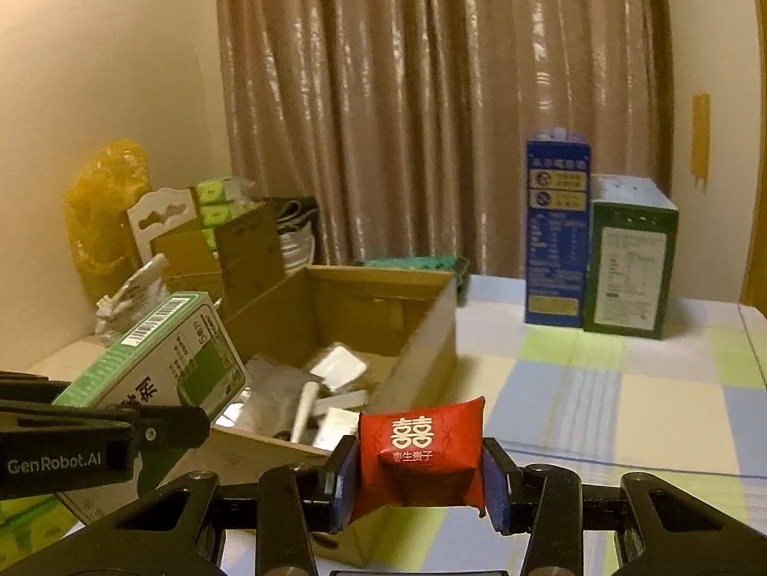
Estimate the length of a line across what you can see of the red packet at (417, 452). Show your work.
True size ~ 3.0 cm
Edges: (416, 410), (420, 506)
Apparent size = sqrt((420 - 416)**2 + (506 - 410)**2) = 96 px
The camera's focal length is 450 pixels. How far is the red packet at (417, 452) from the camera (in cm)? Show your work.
Depth = focal length * true size / apparent size = 450 * 3.0 / 96 = 14.1 cm
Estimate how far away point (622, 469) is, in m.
0.41
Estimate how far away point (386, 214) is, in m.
1.80
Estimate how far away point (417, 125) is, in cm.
156.9
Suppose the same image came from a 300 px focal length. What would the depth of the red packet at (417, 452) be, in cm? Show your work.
Depth = focal length * true size / apparent size = 300 * 3.0 / 96 = 9.4 cm
